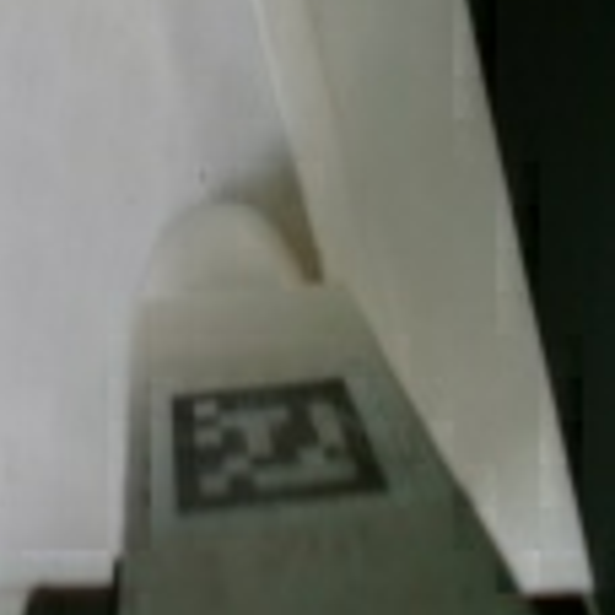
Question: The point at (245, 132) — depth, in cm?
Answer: That's 14.4 centimetres.

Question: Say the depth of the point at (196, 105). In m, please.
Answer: 0.142 metres.

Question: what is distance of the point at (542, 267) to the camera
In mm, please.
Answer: I'd estimate 157 millimetres.

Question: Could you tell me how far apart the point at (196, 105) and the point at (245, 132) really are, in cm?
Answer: About 0.9 centimetres apart.

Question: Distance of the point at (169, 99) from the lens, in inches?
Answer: I'd say 5.6 inches.

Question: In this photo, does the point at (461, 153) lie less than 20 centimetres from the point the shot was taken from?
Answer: yes

